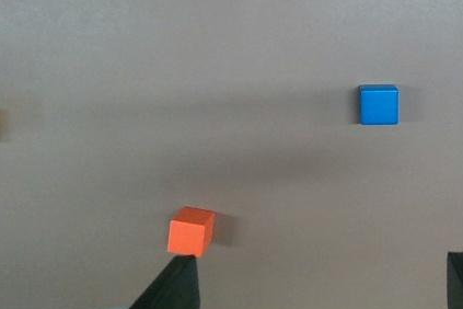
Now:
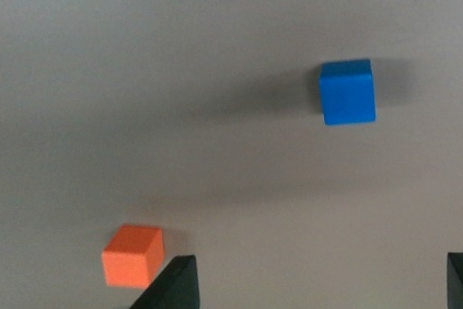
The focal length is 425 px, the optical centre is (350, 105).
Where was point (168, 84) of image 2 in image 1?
[245, 92]
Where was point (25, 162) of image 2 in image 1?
[120, 147]
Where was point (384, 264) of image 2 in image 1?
[392, 260]
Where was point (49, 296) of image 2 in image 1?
[102, 274]
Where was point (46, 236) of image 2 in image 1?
[117, 214]
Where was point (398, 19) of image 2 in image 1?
[416, 58]
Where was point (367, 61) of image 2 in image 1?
[392, 85]
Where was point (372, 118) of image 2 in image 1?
[395, 121]
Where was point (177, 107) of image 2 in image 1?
[249, 111]
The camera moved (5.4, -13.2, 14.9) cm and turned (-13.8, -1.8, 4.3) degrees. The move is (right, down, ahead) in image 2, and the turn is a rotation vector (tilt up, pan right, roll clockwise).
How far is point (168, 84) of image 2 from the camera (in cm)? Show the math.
Match in image 1: (245, 92)
Lens distortion: small
Without the rotation = (245, 92) rotated by (13.8, 1.8, -4.3) degrees = (251, -5)
Parallax in y = -5 - 84 = -89 px
Pixels from centre = -5 - 105 = -110 px
Depth = (focal length * move down - pixels from centre * move ahead) / parallax = (425 * (-13.2) - (-110) * 14.9) / (-89) = (-5610 - (-1639)) / (-89) = -3971 / (-89) = 44.6 cm
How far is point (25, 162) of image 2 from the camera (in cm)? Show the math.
Match in image 1: (120, 147)
Lens distortion: small
Without the rotation = (120, 147) rotated by (13.8, 1.8, -4.3) degrees = (137, 61)
Parallax in x = 137 - 25 = 112 px
Pixels from centre = 137 - 350 = -213 px
Depth = (focal length * move right - pixels from centre * move ahead) / parallax = (425 * 5.4 - (-213) * 14.9) / 112 = (2295 - (-3173.7)) / 112 = 5468.7 / 112 = 48.8 cm
